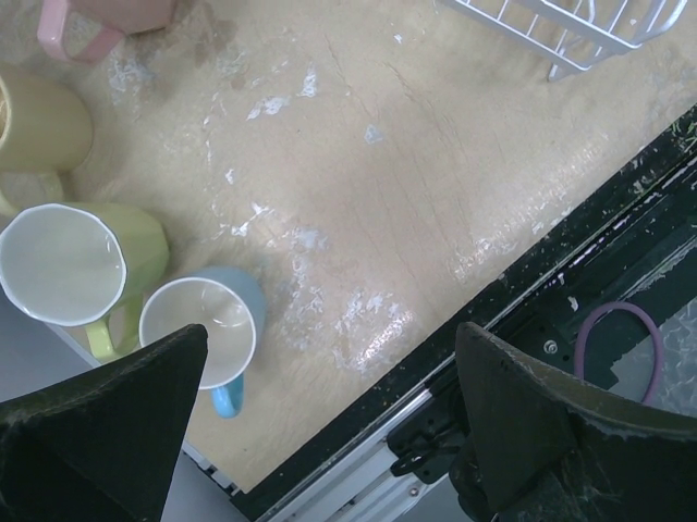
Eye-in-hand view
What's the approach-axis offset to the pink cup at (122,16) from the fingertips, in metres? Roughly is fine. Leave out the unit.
0.25
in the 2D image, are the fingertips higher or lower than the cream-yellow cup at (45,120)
lower
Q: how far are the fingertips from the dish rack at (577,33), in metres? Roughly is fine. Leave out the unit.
0.28
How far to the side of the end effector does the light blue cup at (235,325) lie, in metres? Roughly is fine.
0.10 left
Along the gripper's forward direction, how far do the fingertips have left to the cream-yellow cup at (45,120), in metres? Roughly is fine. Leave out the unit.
0.21
